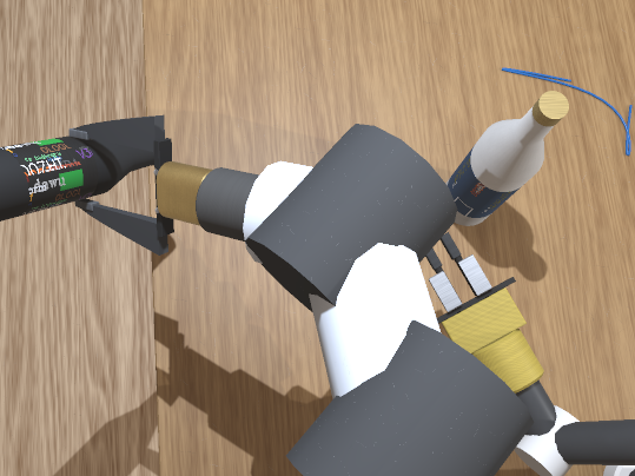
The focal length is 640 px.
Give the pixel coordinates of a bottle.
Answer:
(503, 159)

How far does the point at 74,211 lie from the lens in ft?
4.948

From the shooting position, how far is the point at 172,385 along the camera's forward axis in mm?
829

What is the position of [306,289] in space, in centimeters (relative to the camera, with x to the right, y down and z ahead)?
(-0.7, 3.6, 45.1)

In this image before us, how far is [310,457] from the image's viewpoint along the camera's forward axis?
37.9 cm

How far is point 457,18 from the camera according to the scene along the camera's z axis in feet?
3.247

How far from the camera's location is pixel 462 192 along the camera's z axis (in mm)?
821

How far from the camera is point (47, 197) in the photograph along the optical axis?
56.0 cm

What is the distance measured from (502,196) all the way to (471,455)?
0.467m

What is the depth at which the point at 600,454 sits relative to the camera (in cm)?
61.5

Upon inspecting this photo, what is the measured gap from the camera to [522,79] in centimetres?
97.0

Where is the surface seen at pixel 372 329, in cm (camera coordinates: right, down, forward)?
(3.5, 5.8, 40.6)
